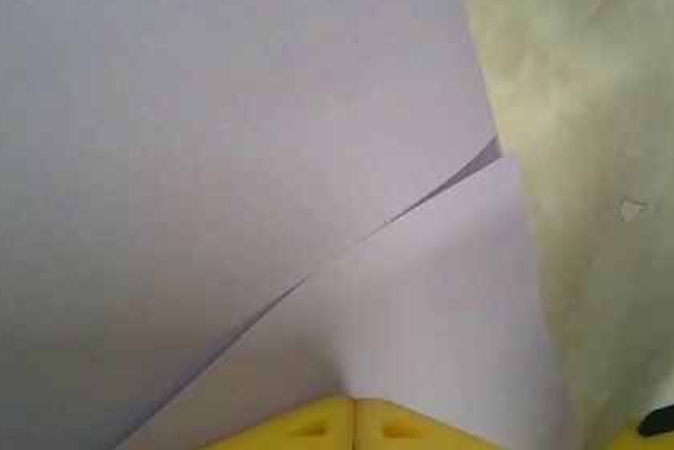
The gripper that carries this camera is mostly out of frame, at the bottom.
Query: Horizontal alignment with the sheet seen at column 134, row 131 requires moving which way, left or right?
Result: Left.
